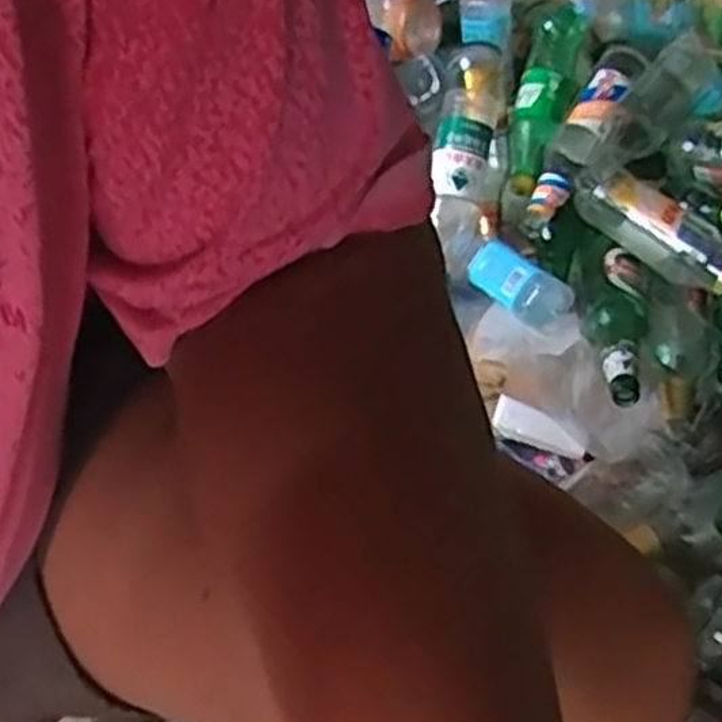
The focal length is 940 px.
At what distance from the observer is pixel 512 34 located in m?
1.18

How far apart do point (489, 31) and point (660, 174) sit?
277 mm

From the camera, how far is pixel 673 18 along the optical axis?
46.96 inches

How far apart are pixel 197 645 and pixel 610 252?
75.4cm

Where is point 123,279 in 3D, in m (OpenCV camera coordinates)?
(-0.075, -0.026, 0.304)

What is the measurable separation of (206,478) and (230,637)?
73 mm

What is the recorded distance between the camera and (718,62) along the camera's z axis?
1.09 metres

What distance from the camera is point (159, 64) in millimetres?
246

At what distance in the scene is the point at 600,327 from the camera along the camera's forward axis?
0.96 metres

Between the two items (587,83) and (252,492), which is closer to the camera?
(252,492)

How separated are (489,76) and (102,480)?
87.8cm

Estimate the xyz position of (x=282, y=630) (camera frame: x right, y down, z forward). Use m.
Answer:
(-0.019, 0.065, 0.229)

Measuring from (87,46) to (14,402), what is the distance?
0.10 meters

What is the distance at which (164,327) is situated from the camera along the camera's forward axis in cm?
31.6

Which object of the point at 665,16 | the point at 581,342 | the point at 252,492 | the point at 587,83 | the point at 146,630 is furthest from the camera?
the point at 665,16

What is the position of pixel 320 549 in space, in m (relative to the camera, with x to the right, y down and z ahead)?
(-0.010, 0.047, 0.237)

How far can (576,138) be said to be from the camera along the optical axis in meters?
1.06

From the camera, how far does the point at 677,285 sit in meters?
0.99

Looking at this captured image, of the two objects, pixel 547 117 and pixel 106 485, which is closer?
pixel 106 485

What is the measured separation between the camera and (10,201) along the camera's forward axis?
23.1 centimetres

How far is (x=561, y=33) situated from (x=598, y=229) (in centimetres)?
26.8

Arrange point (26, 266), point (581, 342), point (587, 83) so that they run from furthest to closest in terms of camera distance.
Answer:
point (587, 83), point (581, 342), point (26, 266)

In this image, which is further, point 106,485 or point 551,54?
point 551,54
